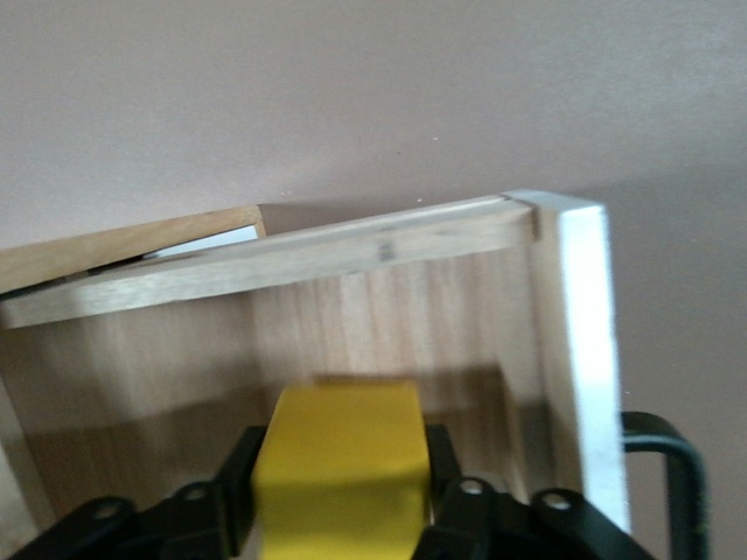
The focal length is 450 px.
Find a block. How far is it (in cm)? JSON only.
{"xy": [340, 467], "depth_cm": 11.6}
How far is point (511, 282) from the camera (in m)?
0.142
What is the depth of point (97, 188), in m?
0.314
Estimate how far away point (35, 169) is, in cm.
32.0
